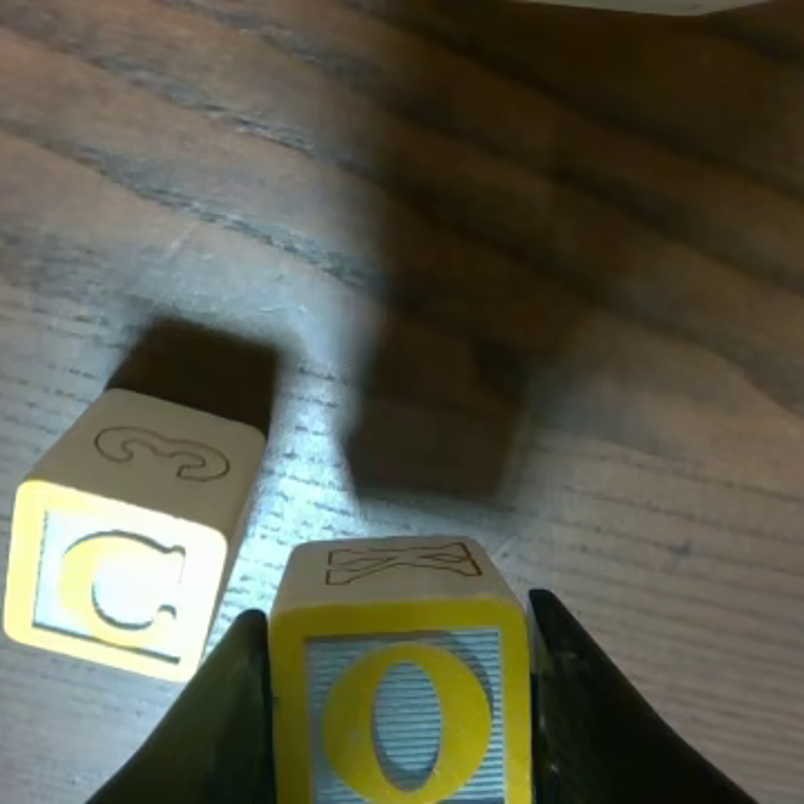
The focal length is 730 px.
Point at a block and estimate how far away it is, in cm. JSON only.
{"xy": [130, 501], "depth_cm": 9.8}
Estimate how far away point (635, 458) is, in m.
0.124
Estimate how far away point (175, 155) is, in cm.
10.7
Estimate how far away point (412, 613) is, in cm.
8.2
